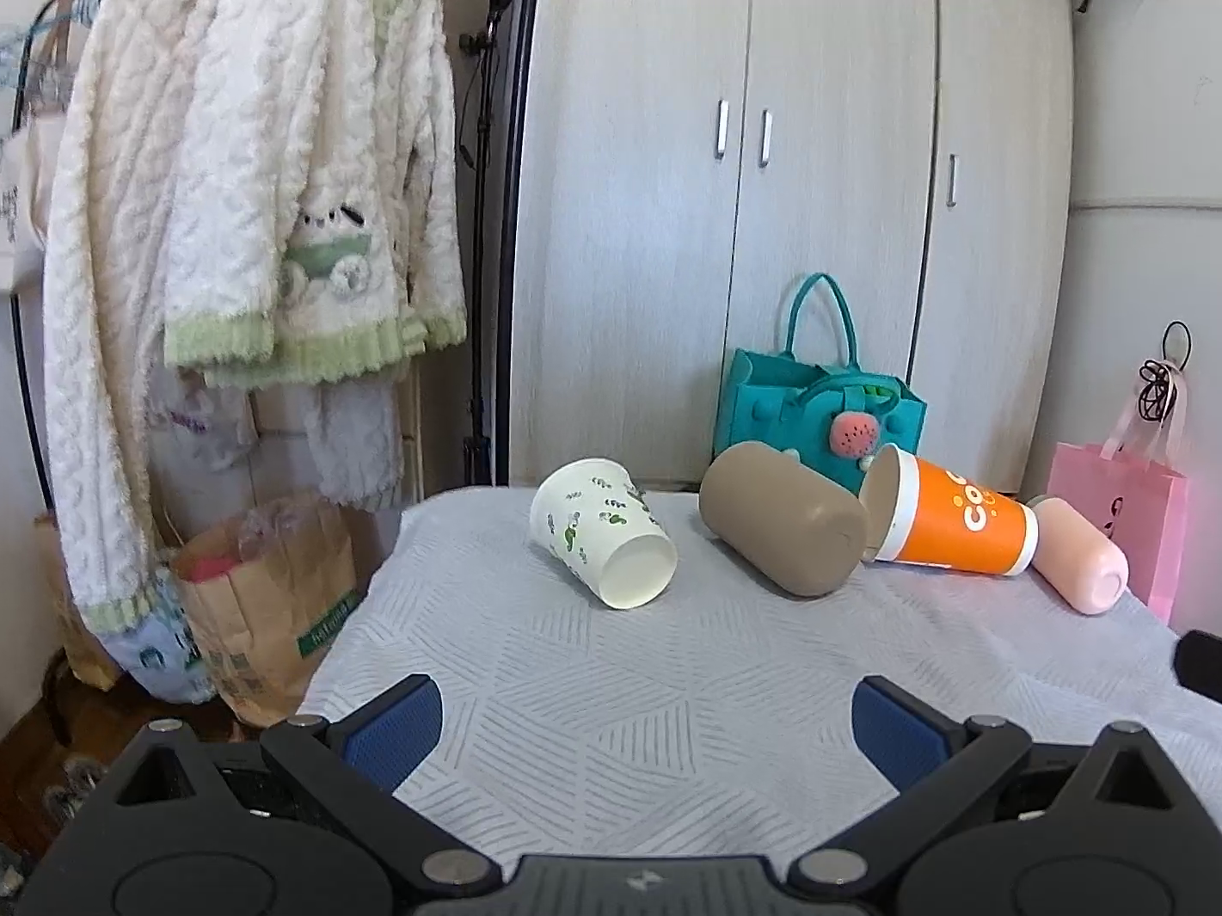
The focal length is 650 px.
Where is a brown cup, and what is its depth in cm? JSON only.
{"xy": [781, 530], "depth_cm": 38.2}
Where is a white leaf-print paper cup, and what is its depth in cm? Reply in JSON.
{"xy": [601, 544], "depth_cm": 35.3}
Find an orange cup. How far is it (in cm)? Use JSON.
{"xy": [950, 523], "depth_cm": 41.7}
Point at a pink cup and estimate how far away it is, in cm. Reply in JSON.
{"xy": [1078, 555], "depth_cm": 40.1}
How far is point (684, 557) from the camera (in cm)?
43.2
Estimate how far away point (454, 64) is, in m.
0.948
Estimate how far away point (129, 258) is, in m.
0.542
